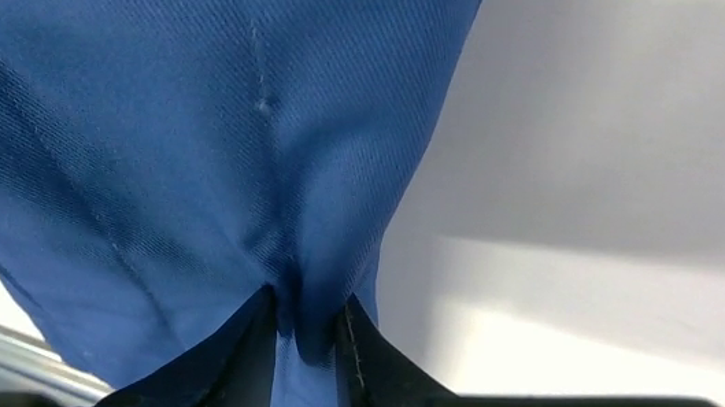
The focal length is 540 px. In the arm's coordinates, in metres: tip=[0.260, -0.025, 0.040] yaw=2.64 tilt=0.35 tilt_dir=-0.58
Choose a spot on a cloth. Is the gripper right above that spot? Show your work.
Cloth: pixel (166, 108)
Where the gripper would land: (305, 299)
Offset right in the picture ≈ -0.034 m
Offset up in the picture ≈ 0.051 m
Picture right, in the arm's axes = (cos(yaw), sin(yaw)) = (cos(2.64), sin(2.64)) = (-0.877, 0.481)
Picture up, in the arm's axes = (-sin(yaw), cos(yaw)) = (-0.481, -0.877)
Move = offset right × picture right + offset up × picture up = -0.034 × (-0.877, 0.481) + 0.051 × (-0.481, -0.877) = (0.005, -0.061) m
New position = tip + move = (0.260, -0.025) + (0.005, -0.061) = (0.265, -0.086) m
Distance to move = √(0.005² + (-0.061)²) = 0.061 m
Lined up (within 0.02 m)? 0.061 ≥ 0.02, so no
